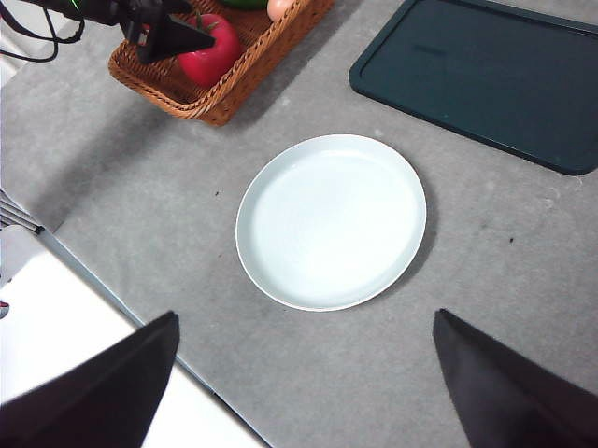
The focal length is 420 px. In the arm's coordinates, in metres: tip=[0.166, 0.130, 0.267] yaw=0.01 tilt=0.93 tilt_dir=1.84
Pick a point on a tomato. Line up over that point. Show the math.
Tomato: at (209, 56)
Where the gripper would land: (407, 412)
Offset right in the picture ≈ -0.168 m
Offset up in the picture ≈ 0.361 m
Picture right, in the arm's axes = (cos(yaw), sin(yaw)) = (cos(0.01), sin(0.01)) = (1.000, 0.010)
Picture up, in the arm's axes = (-sin(yaw), cos(yaw)) = (-0.010, 1.000)
Move = offset right × picture right + offset up × picture up = -0.168 × (1.000, 0.010) + 0.361 × (-0.010, 1.000) = (-0.172, 0.359) m
Goal = tip + move = (0.166, 0.130) + (-0.172, 0.359) = (-0.006, 0.489) m
Distance to move = √((-0.172)² + 0.359²) = 0.398 m
Lined up already (within 0.02 m)? 0.398 ≥ 0.02, so no
